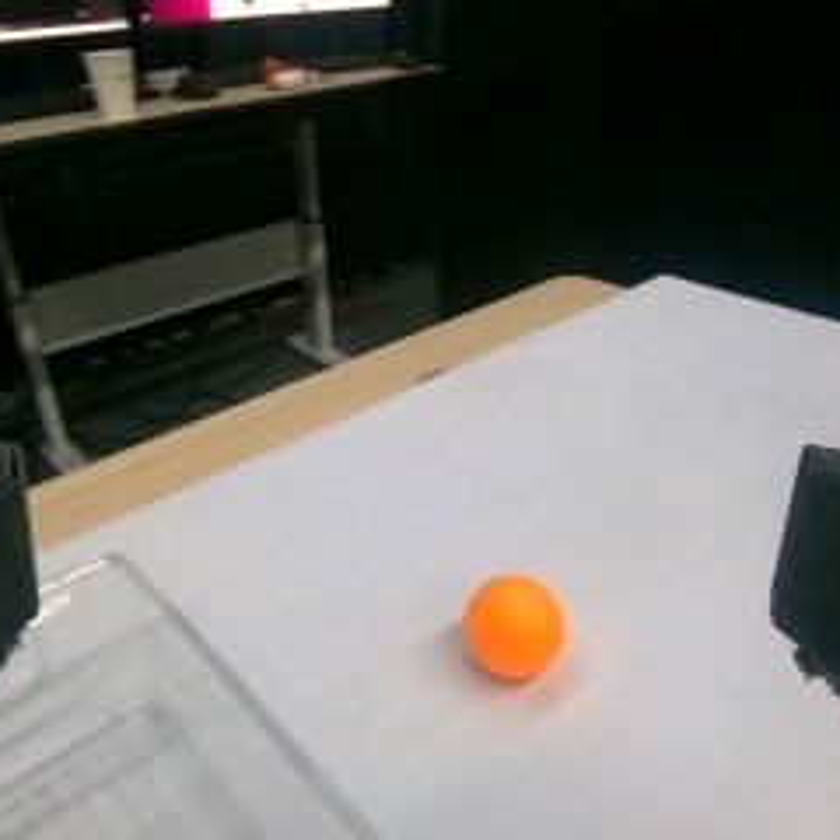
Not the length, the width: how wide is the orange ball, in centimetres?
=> Approximately 3.8 cm.
